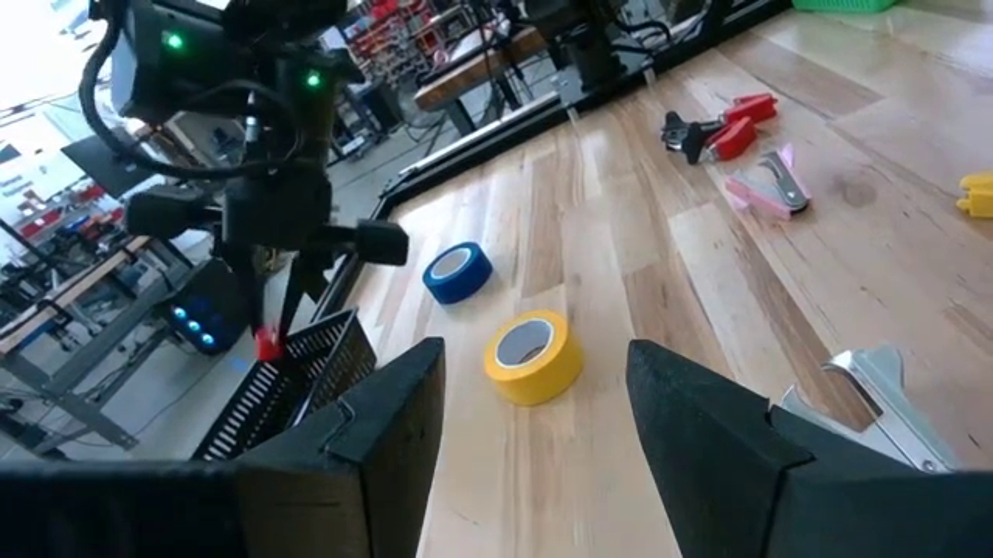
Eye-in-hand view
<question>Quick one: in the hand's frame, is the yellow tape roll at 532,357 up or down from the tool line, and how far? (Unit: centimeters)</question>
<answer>Down by 9.6 centimeters</answer>
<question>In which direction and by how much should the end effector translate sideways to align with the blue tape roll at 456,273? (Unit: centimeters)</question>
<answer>Left by 5.0 centimeters</answer>
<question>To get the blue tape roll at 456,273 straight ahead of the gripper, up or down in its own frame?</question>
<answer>Down</answer>
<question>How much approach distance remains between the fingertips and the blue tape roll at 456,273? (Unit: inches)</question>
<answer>12.9 inches</answer>
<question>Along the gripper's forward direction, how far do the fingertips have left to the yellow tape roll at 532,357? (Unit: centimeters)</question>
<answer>18.6 centimeters</answer>
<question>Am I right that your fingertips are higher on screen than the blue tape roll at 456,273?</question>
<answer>No</answer>
